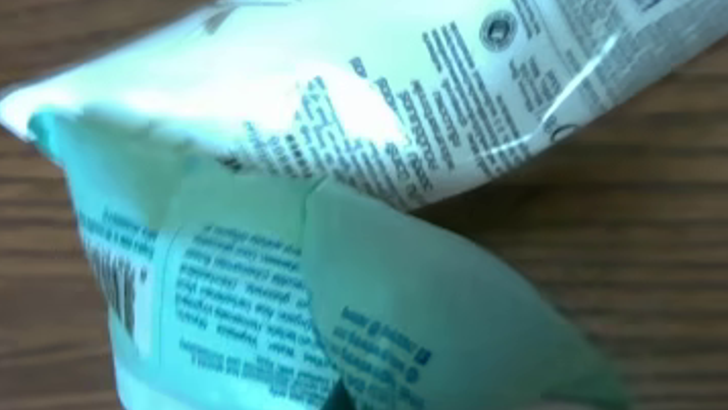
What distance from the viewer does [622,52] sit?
13.6cm

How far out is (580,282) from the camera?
164mm

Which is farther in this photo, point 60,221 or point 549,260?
point 60,221

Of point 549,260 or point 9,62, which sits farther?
point 9,62

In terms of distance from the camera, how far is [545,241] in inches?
6.47

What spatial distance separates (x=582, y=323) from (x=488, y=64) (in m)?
0.072

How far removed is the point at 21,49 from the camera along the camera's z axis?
18.8cm

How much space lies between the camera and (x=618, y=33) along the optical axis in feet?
0.439

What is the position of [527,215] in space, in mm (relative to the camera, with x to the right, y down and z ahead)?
(41, 2, 164)

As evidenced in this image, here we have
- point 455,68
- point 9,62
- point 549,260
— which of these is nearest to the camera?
point 455,68

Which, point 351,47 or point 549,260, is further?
point 549,260

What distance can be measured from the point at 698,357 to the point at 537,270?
4.5 centimetres

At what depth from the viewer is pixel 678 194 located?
15.5 cm

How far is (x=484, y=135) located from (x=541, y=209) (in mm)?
31

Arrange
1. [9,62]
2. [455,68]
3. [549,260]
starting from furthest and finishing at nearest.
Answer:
1. [9,62]
2. [549,260]
3. [455,68]

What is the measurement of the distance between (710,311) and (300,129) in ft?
0.355

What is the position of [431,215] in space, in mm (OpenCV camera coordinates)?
(17, 2, 168)

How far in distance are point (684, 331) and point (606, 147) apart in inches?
1.96

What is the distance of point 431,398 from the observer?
80mm

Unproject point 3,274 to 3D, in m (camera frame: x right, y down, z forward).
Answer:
(-0.106, 0.020, 0.203)

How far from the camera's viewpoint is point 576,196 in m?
0.160

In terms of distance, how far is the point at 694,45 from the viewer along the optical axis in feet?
0.452

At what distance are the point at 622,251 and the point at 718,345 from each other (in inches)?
1.30
